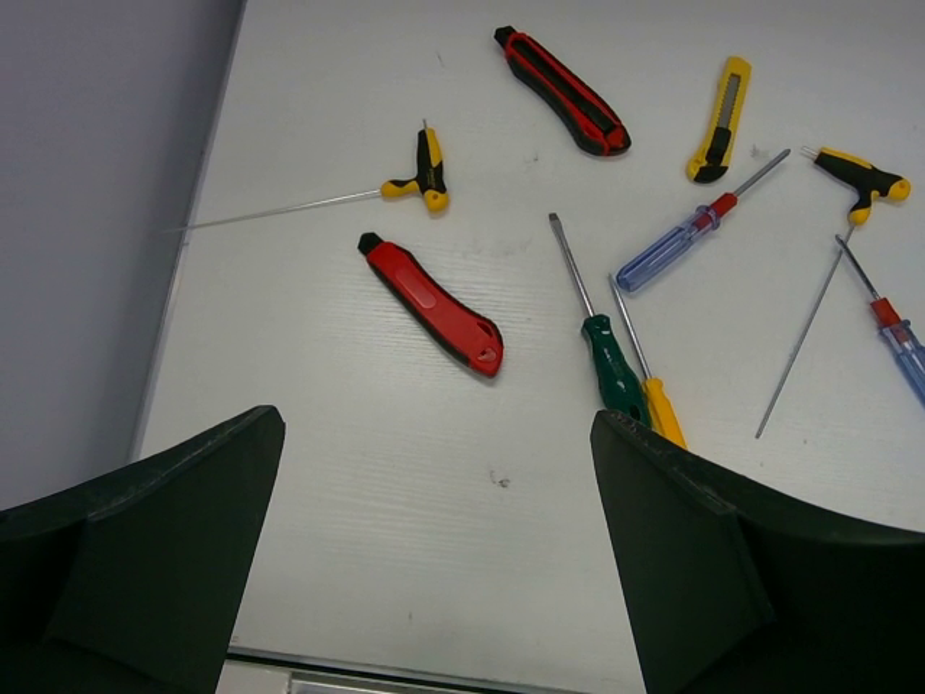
fingertip distance (the green screwdriver at (614,369)): 12 in
measured fingertip distance to the red utility knife: 12 in
fingertip advance needed to reach the yellow screwdriver at (664,409): 6 in
fingertip-to-blue screwdriver at (680,246) distance: 15 in
the T-handle key forward distance from tips along the approach axis: 13 in
jaw tips to the thin rod forward along the gripper's pointing direction: 8 in
